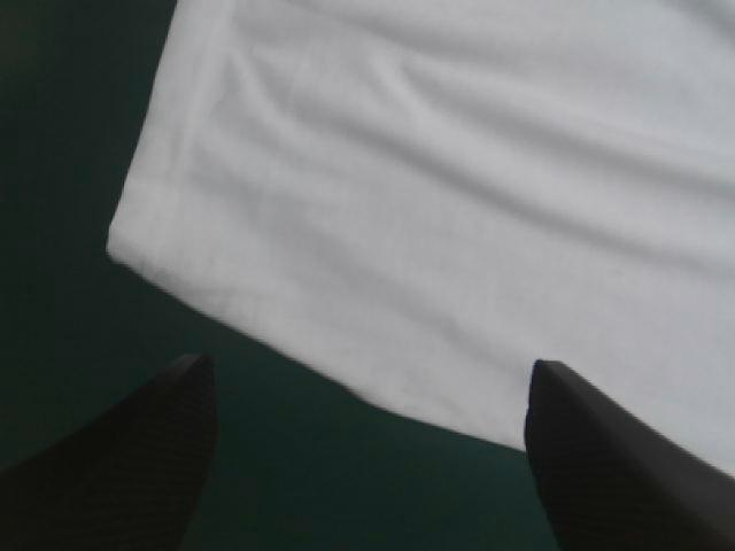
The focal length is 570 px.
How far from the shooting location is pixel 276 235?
0.244m

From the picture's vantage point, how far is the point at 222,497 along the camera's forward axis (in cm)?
26.3

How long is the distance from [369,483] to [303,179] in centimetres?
14.4

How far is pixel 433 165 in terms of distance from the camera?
244mm

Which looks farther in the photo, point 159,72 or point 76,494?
point 159,72

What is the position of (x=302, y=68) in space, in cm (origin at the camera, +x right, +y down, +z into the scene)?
(-2.7, -7.6, 23.9)

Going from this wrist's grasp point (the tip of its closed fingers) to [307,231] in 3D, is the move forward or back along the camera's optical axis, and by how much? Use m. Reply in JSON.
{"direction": "forward", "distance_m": 0.122}

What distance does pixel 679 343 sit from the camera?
25.8cm

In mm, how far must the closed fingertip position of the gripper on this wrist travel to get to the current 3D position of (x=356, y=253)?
128

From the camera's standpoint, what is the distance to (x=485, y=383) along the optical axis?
0.254 metres

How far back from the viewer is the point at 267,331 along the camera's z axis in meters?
0.248

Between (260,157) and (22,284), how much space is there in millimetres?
116

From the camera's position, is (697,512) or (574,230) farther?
(574,230)

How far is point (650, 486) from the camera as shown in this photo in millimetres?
75

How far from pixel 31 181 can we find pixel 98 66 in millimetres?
56

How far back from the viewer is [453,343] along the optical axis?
25.2 cm

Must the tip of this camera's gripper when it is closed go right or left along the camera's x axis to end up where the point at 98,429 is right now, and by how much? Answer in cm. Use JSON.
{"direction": "left", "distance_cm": 4.2}

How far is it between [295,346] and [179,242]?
0.220ft

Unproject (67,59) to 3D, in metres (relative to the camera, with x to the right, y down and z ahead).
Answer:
(-0.123, -0.078, 0.235)

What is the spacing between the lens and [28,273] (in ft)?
0.806

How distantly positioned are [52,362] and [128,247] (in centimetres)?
6.3

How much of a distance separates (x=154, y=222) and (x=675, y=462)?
214 millimetres

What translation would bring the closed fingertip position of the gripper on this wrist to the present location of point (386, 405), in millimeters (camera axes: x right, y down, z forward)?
(8, 38, 131)

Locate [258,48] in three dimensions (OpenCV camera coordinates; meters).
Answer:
(-0.045, -0.083, 0.237)
